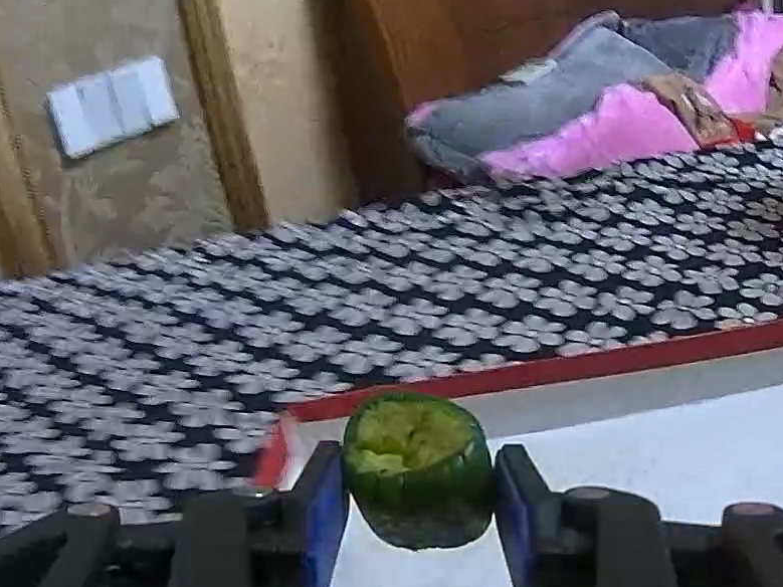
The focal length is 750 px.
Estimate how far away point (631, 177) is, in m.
0.595
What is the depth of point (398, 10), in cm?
116.6
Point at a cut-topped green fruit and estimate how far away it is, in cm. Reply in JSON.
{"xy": [415, 486], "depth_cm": 12.4}
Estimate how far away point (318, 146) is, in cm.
122.1
